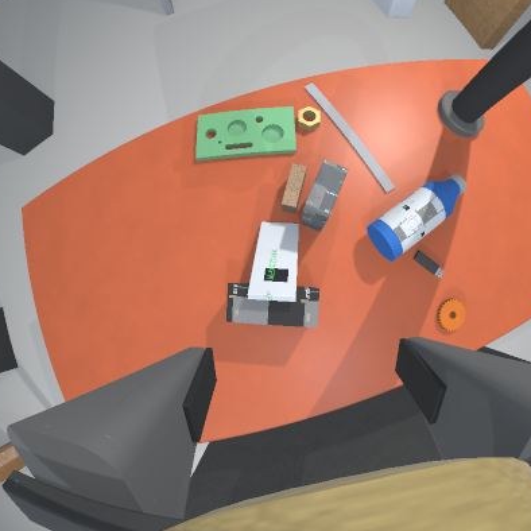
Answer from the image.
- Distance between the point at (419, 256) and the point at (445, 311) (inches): 4 inches
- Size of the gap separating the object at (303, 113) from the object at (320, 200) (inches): 3 inches
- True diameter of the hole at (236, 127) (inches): 1 inch
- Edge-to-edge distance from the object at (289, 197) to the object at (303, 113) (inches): 3 inches
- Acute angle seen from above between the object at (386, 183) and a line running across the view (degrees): 57°
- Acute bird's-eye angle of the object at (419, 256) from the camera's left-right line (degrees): 34°
